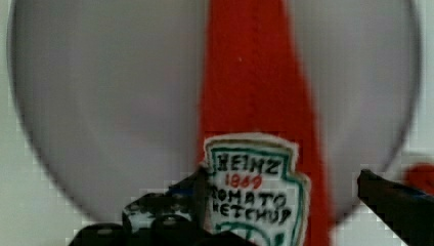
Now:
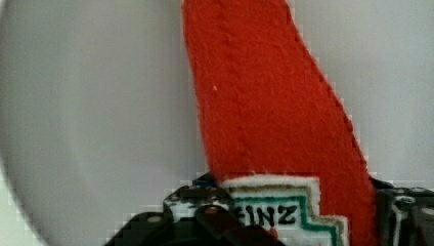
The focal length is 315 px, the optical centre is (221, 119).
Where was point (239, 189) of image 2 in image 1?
moved
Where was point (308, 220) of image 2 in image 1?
moved
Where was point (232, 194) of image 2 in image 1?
on the gripper
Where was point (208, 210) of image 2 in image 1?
on the gripper
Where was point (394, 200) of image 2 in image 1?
on the gripper
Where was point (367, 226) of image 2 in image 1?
moved
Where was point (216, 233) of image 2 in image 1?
on the gripper
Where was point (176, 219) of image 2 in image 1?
on the gripper
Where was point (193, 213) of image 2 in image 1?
on the gripper
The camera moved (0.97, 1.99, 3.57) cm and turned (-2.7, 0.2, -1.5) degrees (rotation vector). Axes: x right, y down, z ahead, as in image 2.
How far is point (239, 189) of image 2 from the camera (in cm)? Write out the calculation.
Match in image 1: it moved, so can't triangulate
Depth ≈ 12.7 cm
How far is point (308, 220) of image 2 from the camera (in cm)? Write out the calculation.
Match in image 1: it moved, so can't triangulate
Depth ≈ 12.7 cm
